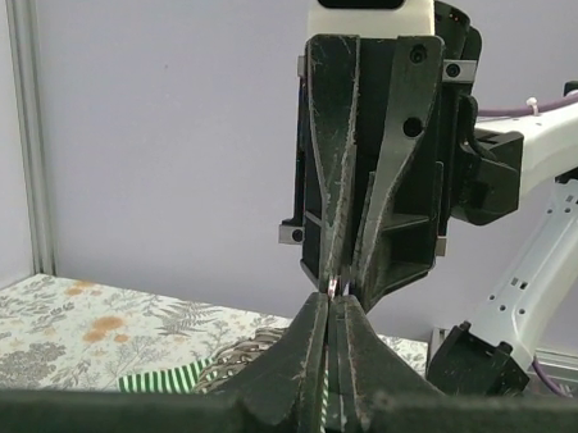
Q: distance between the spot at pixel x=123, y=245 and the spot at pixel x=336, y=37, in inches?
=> Approx. 31.8 inches.
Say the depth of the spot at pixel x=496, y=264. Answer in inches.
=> Approx. 29.8 inches.
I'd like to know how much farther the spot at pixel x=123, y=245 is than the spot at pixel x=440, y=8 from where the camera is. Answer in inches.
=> Approx. 26.3 inches.
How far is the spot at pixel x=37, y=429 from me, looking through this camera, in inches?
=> Approx. 1.3 inches.
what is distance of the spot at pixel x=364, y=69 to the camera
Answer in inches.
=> Approx. 8.2 inches.
